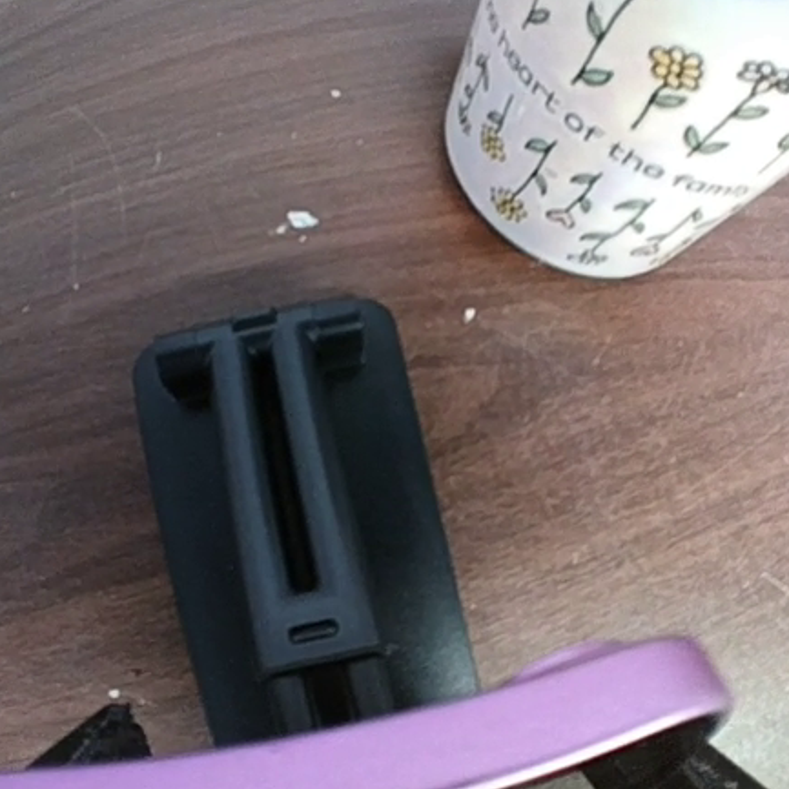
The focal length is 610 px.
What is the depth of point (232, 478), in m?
0.121
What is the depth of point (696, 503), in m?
0.168
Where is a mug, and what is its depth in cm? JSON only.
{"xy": [627, 108], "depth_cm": 9.8}
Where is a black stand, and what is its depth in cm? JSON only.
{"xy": [279, 423], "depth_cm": 13.1}
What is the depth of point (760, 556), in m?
0.169
